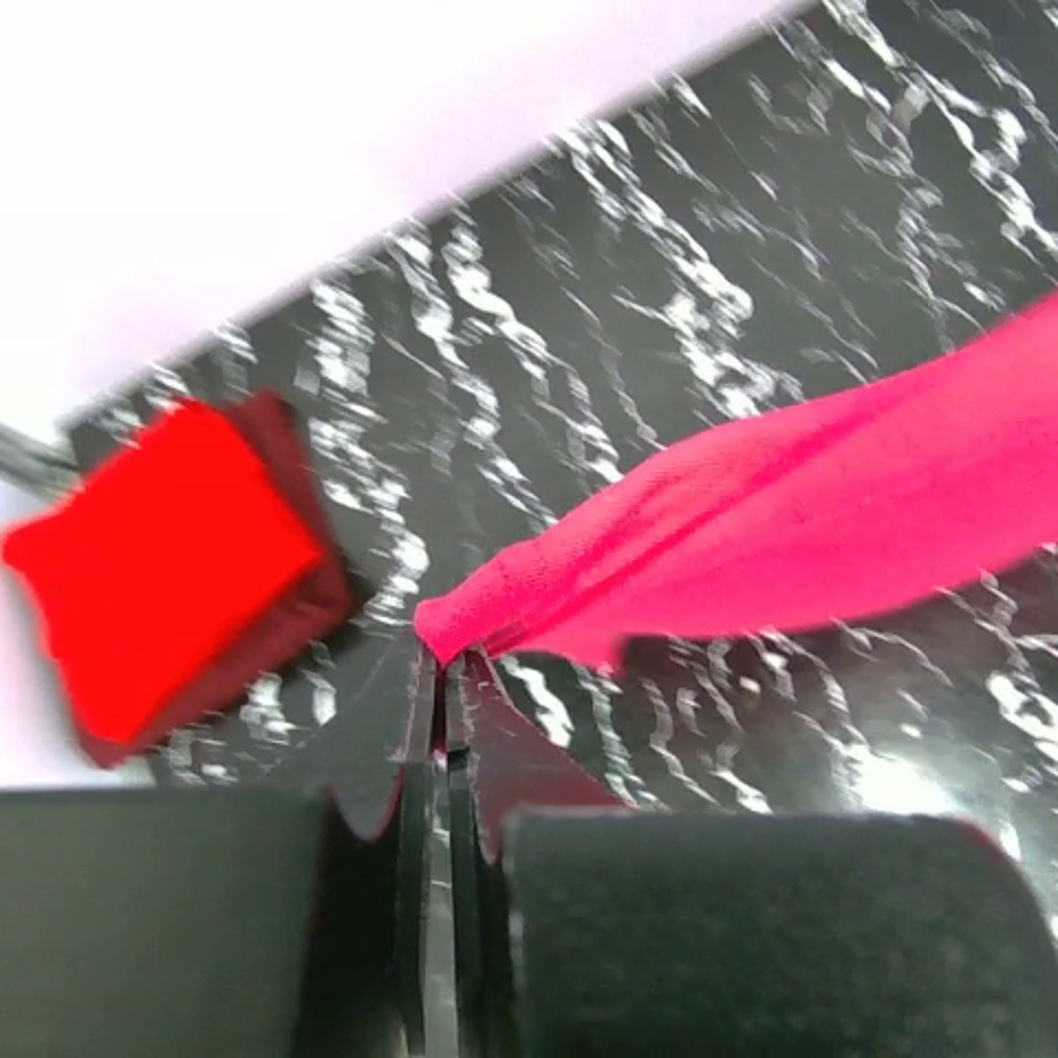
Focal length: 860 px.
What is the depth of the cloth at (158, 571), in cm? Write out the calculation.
Real size: about 20.3 cm
Endpoints: (48, 654), (275, 486)
Apparent size = sqrt((275 - 48)^2 + (654 - 486)^2) = 282 px
Depth = focal length * real size / apparent size = 860 * 20.3 / 282 = 61.9 cm
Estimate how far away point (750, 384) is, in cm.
58.0
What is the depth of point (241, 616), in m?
0.567
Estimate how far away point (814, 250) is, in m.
0.596
